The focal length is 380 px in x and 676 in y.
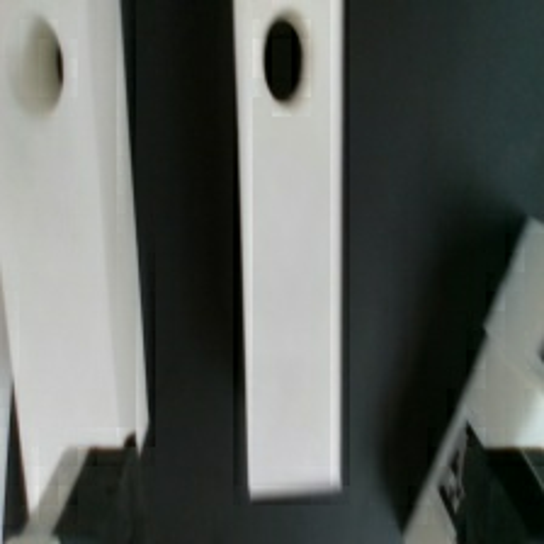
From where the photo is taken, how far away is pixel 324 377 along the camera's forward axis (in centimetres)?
12.3

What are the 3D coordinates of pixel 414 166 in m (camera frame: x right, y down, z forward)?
(0.052, -0.022, 0.146)

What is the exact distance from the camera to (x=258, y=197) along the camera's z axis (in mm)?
113

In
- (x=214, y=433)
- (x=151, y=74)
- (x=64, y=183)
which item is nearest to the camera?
(x=64, y=183)

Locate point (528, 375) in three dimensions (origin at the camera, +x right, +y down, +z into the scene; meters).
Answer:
(0.086, 0.021, 0.131)

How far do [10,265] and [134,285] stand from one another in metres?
0.04

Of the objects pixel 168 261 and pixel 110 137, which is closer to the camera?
pixel 110 137

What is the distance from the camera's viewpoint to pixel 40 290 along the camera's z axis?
115 mm

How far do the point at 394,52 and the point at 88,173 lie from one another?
10.6 cm

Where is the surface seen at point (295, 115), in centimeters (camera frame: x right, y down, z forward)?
(0.6, -2.5, 11.1)

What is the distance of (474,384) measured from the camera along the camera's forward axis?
0.15 m

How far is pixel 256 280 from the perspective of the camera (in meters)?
0.12

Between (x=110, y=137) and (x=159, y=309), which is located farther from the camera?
(x=159, y=309)

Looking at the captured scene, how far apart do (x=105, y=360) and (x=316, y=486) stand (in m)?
0.07

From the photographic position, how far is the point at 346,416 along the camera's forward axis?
158 millimetres

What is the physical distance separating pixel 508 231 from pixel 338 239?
80mm

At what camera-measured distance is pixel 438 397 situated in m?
0.16

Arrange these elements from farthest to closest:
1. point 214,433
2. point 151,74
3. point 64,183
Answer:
point 214,433 > point 151,74 > point 64,183

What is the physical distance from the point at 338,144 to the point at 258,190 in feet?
0.08

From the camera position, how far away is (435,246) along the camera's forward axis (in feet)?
0.49

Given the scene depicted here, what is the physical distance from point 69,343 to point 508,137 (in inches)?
6.30

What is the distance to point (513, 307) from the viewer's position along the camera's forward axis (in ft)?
0.48

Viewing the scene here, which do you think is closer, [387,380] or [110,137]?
[110,137]
